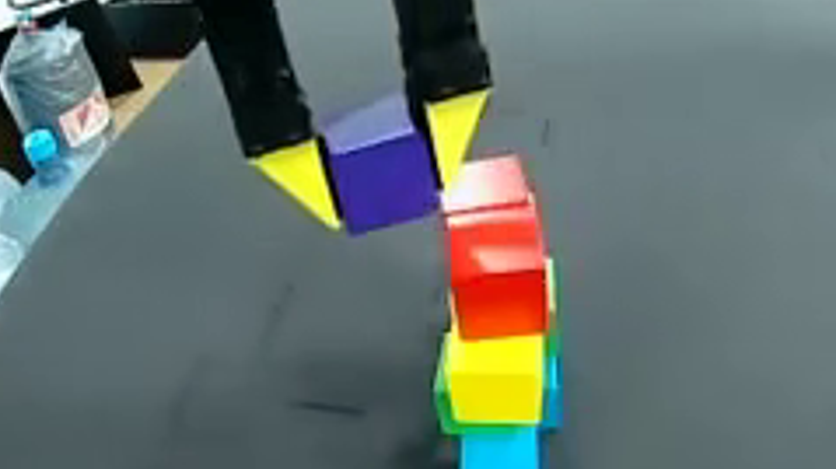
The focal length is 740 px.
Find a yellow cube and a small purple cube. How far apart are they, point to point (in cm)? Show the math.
Yellow cube: at (494, 376), depth ~ 24.1 cm
Small purple cube: at (379, 155), depth ~ 21.8 cm
Difference in the image plane ~ 7.8 cm
Depth difference = 24.1 - 21.8 = 2.3 cm
Total distance = sqrt(difference in the image plane**2 + depth difference**2) = sqrt(7.8**2 + 2.3**2) = 8.1 cm
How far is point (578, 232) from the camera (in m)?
0.405
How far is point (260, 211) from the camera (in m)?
0.464
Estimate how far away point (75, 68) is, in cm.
191.9
